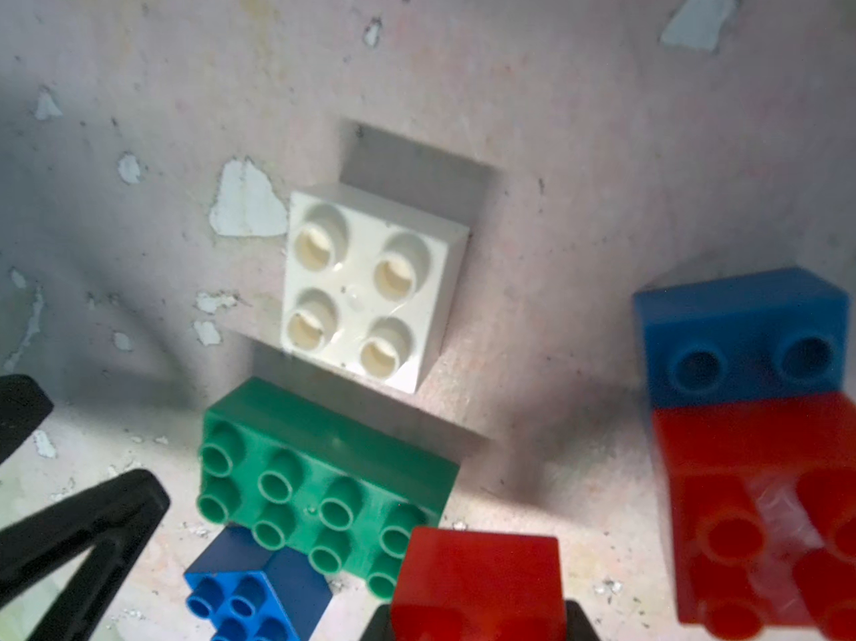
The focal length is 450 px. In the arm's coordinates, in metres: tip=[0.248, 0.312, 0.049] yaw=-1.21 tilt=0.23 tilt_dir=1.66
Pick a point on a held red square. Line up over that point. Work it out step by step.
Held red square: pixel (479, 572)
Spot straight below the gripper: (466, 616)
Error right in the picture ≈ 0.002 m
Error up in the picture ≈ 0.012 m
Picture right, in the arm's axes = (cos(yaw), sin(yaw)) = (cos(-1.21), sin(-1.21)) = (0.353, -0.936)
Picture up, in the arm's axes = (-sin(yaw), cos(yaw)) = (0.936, 0.353)
Move = error right × picture right + error up × picture up = 0.002 × (0.353, -0.936) + 0.012 × (0.936, 0.353) = (0.012, 0.002) m
Goal = tip + move = (0.248, 0.312) + (0.012, 0.002) = (0.260, 0.314) m
Distance to move = √(0.012² + 0.002²) = 0.012 m
Lined up to begin with (within 0.02 m)? 0.012 < 0.02, so yes
